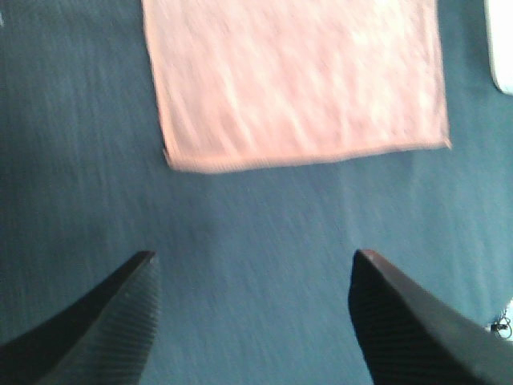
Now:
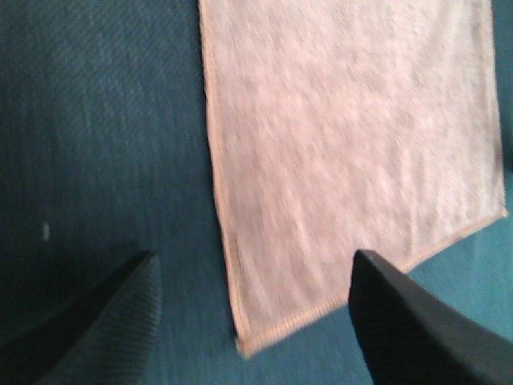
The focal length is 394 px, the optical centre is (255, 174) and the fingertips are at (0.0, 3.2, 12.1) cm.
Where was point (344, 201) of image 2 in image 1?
[273, 79]
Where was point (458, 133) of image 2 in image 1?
[394, 56]
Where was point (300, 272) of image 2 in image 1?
[228, 123]
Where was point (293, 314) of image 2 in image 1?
[221, 152]
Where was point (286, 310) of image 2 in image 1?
[214, 148]
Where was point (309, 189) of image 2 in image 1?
[237, 58]
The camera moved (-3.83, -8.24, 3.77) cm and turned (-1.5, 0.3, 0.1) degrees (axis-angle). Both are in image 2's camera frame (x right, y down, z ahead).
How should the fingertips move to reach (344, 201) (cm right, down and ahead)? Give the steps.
Same point in image 1: (273, 79)
Lens distortion: small
Corrected for the turn = (273, 79) rotated by (1.5, -0.3, -0.1) degrees = (271, 68)
Shift in y = 68 - 201 = -133 px
Pixels from centre = 68 - 174 = -106 px
Depth = (focal length * move down - pixels from centre * move ahead) / shift = (394 * (-8.24) - (-106) * 3.77) / (-133) = (-3246.56 - (-399.62)) / (-133) = -2846.94 / (-133) = 21.4 cm
Right of the camera = (x - centre x) * depth / focal length = (344 - 255) * 21.4 / 394 = 4.8 cm
Down from the camera = (y - centre y) * depth / focal length = (201 - 174) * 21.4 / 394 = 1.5 cm
Offset = (right, down, depth) - fingertips = (4.8, 1.5, 21.4) - (0.0, 3.2, 12.1) = (4.8, -1.7, 9.3) cm
Between the fingers? no
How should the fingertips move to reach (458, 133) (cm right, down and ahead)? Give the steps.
Same point in image 1: (394, 56)
Lens distortion: small
Corrected for the turn = (394, 56) rotated by (1.5, -0.3, -0.1) degrees = (393, 45)
Shift in y = 45 - 133 = -88 px
Pixels from centre = 45 - 174 = -129 px
Depth = (focal length * move down - pixels from centre * move ahead) / shift = (394 * (-8.24) - (-129) * 3.77) / (-88) = (-3246.56 - (-486.33)) / (-88) = -2760.23 / (-88) = 31.4 cm
Right of the camera ≈ 16.0 cm
Down from the camera ≈ -3.3 cm
Offset = (right, down, depth) - fingertips = (16.0, -3.3, 31.4) - (0.0, 3.2, 12.1) = (16.0, -6.5, 19.3) cm
Between the fingers? no
